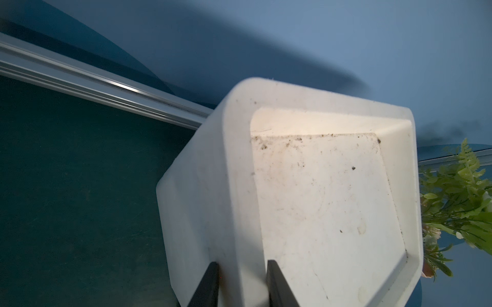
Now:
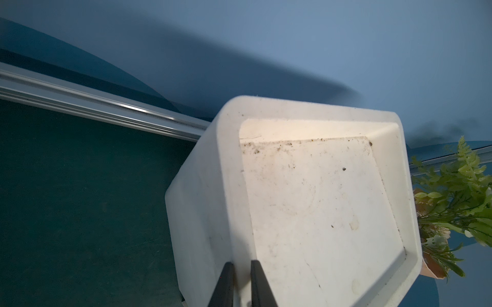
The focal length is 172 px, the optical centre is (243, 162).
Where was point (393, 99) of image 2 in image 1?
[403, 95]
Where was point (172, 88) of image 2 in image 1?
[166, 67]
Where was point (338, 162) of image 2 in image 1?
[348, 160]
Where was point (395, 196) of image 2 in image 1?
[402, 197]
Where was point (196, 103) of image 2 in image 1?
[193, 86]
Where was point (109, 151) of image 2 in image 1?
[94, 133]
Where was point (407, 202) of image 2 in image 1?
[413, 205]
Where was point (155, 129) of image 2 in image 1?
[146, 112]
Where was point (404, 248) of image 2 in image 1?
[406, 251]
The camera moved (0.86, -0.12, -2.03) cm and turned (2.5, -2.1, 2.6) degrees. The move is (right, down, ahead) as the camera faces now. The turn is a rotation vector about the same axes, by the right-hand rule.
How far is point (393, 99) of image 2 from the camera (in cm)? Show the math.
Same point in image 1: (403, 95)
Lens distortion: small
Without the rotation = (403, 95) rotated by (-2.5, 2.1, -2.6) degrees = (409, 94)
Disparity in x = 409 − 393 = 16 px
Pixels from centre = 409 − 243 = 166 px
Depth = (focal length × move right − pixels from centre × move ahead) ÷ disparity = (172 × 0.86 − 166 × (-2.03)) ÷ 16 = (147.92 − (-336.98)) ÷ 16 = 484.9 ÷ 16 = 30.3 cm
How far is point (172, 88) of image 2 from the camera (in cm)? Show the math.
Same point in image 1: (166, 67)
Lens distortion: small, but non-square pixels can throw off triangulation
Depth ≈ 28.0 cm
